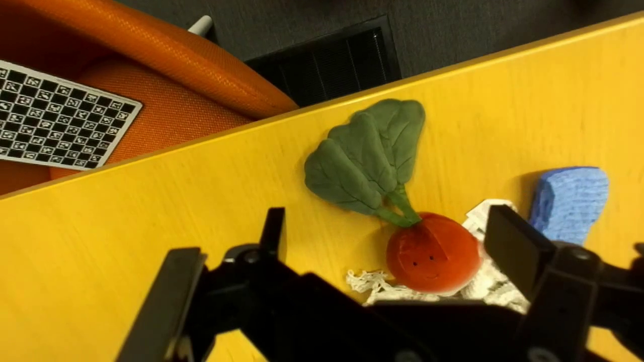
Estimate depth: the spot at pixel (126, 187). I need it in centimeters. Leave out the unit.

39.9

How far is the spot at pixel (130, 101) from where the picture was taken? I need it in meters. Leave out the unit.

0.638

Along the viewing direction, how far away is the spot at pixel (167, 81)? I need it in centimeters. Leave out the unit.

64.7

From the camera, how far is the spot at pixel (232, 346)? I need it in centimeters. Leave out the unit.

48.0

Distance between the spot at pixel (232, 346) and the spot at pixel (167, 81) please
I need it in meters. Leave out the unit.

0.451

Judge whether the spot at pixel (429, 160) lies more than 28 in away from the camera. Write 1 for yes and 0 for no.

0

